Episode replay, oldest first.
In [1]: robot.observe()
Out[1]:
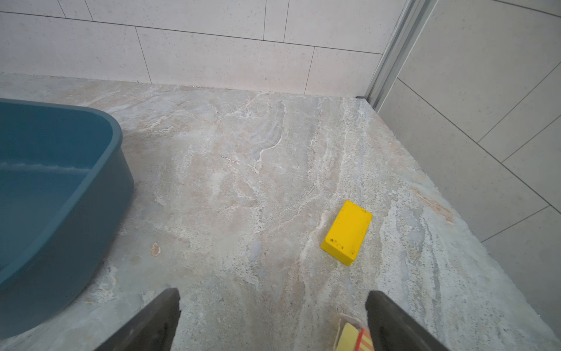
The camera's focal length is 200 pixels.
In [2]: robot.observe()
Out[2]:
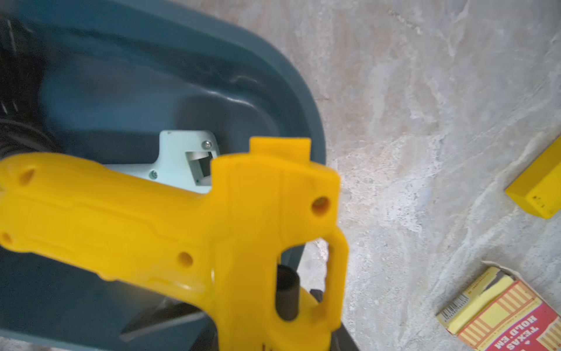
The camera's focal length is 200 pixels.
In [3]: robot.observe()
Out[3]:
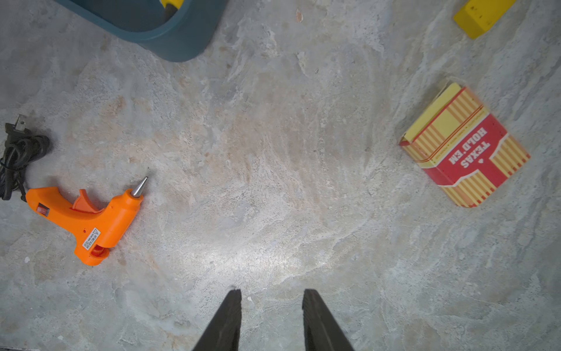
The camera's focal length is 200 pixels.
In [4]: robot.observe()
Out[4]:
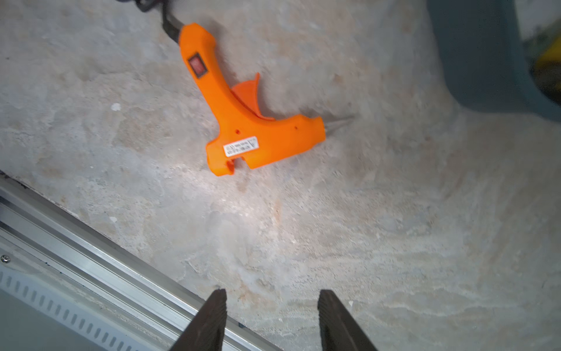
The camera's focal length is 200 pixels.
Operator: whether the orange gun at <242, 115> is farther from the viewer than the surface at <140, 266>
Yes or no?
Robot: No.
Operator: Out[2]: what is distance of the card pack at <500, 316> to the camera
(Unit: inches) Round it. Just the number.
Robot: 7
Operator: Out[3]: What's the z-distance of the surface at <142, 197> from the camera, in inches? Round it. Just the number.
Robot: 9
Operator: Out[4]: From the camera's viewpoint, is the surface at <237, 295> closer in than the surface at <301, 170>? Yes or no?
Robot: No.
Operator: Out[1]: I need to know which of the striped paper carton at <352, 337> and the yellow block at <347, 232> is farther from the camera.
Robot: yellow block
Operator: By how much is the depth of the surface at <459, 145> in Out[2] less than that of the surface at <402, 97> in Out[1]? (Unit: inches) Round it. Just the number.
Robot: 8
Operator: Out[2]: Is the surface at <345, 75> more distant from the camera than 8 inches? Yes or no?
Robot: No.
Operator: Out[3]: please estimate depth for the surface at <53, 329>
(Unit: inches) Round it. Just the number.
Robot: 11
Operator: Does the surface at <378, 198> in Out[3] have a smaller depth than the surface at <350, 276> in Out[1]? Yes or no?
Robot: No.
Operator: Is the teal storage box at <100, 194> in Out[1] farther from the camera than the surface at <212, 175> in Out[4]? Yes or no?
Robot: No.
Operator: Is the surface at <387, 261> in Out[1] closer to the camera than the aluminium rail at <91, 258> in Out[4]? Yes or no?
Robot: Yes.
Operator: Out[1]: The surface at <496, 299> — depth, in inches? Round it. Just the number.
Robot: 7
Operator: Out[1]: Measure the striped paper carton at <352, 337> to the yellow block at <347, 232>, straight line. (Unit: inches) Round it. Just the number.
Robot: 3
